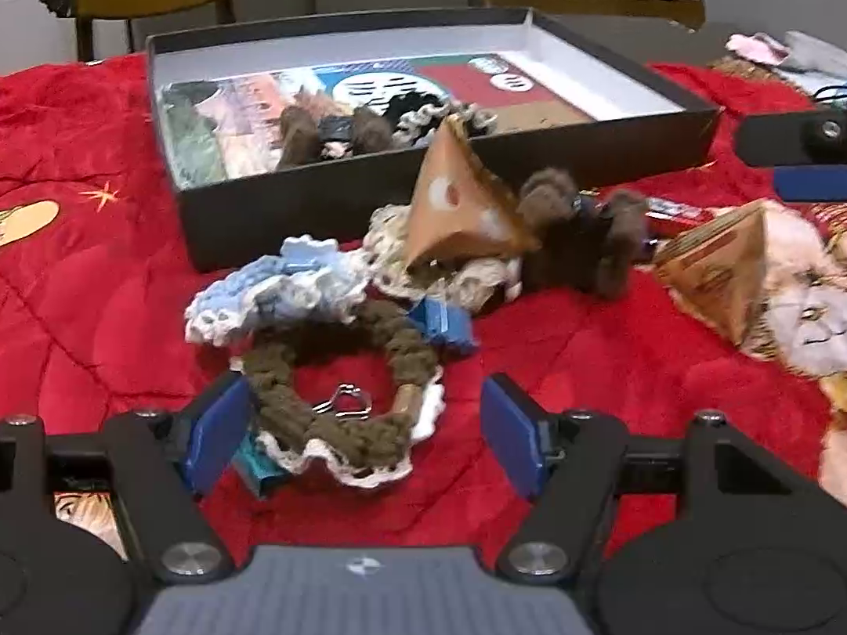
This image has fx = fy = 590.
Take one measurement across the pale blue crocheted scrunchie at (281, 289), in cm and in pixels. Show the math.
Actual size ≈ 6.4 cm
Edge pixels: (189, 304), (371, 270)
Size in the image = √((371 − 189)² + (304 − 270)²) = 185 px
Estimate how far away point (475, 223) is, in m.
0.208
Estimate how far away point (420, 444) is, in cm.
17.3
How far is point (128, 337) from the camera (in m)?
0.203
